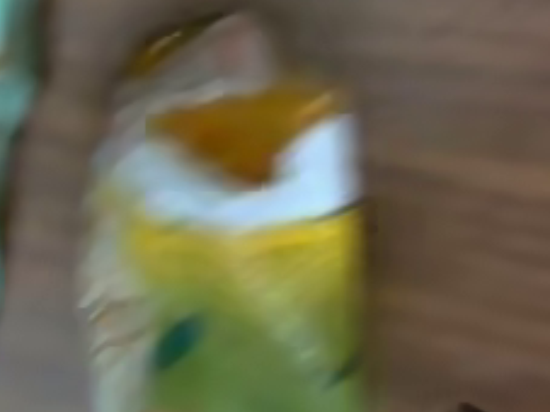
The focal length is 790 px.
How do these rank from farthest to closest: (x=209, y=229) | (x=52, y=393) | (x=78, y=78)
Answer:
1. (x=52, y=393)
2. (x=78, y=78)
3. (x=209, y=229)

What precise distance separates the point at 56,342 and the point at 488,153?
11.8cm

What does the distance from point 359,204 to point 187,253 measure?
0.061 metres

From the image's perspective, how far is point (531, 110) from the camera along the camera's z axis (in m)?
0.193

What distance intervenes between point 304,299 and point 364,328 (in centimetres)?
5.8

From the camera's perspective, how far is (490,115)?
0.633 feet

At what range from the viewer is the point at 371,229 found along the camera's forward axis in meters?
0.200

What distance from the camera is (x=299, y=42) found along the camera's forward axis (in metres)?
0.184

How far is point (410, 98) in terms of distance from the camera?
7.49 inches

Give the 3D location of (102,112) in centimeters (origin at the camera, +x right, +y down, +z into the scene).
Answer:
(-4.2, -2.3, 18.6)

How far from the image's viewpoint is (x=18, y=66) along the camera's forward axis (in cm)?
15.8

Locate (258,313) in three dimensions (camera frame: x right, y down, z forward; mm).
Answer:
(-4, 21, 156)

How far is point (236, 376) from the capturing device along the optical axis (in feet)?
0.526

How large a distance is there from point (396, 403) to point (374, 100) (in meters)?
0.081

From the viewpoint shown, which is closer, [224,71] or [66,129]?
[224,71]

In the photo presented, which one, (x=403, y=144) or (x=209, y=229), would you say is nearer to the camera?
(x=209, y=229)

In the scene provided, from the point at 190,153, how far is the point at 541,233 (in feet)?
0.323

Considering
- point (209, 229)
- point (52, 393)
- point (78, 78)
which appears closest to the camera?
point (209, 229)

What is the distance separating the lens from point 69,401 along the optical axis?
0.692 ft

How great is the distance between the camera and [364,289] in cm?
20.5

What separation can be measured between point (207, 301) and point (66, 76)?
6.8cm

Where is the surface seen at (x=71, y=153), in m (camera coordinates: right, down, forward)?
(-0.050, -0.013, 0.189)

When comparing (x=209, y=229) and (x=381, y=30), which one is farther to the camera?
(x=381, y=30)
